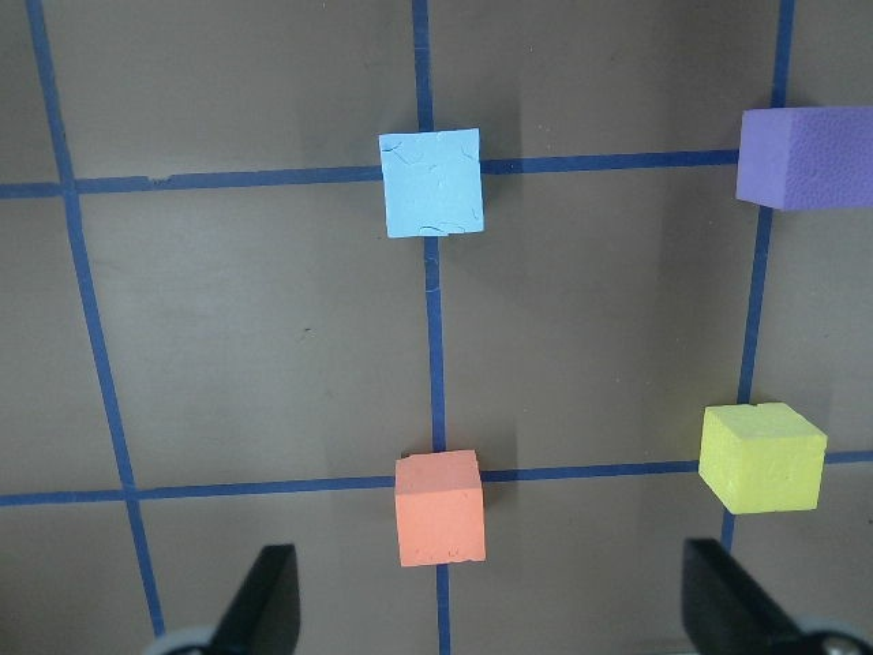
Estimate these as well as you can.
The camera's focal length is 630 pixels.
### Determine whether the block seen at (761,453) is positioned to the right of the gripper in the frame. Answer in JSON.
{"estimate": true}

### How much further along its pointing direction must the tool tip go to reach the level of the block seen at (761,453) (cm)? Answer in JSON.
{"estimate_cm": 27.1}

